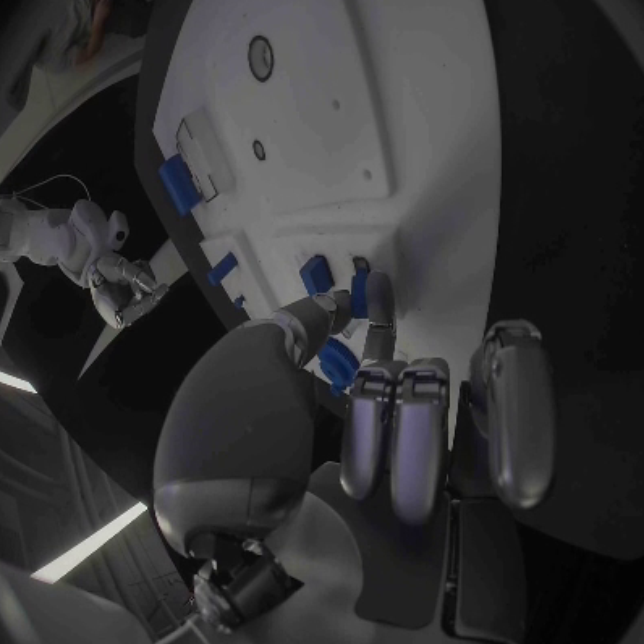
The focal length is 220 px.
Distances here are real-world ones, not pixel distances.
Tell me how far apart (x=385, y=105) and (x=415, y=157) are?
23 mm

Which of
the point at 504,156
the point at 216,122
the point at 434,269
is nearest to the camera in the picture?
the point at 504,156

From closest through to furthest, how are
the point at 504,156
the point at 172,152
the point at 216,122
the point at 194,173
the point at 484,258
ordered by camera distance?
the point at 504,156, the point at 484,258, the point at 216,122, the point at 194,173, the point at 172,152

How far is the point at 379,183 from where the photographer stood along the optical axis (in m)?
0.10

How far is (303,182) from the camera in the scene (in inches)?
4.95

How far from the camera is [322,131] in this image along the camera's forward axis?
97 millimetres

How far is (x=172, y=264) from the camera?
120.6cm

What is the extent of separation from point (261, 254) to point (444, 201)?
0.629ft

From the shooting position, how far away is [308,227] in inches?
6.18

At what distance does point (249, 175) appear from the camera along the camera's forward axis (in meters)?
0.17

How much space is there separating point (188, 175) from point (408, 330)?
282 millimetres

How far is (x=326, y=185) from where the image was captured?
11.6cm

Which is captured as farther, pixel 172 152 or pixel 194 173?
pixel 172 152

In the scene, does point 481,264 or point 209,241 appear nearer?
point 481,264

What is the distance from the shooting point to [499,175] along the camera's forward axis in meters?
0.06

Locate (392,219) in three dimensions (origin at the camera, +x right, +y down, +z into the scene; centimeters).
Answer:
(3.8, -4.5, 11.1)

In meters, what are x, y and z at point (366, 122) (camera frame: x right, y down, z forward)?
(0.018, -0.071, 0.081)

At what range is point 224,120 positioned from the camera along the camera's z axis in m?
0.14

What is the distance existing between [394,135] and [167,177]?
10.43 inches

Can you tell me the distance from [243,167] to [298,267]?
0.09m

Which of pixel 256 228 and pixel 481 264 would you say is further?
pixel 256 228

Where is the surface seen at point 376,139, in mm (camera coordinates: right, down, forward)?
(23, -65, 83)

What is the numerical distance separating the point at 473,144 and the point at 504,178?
1.8 cm
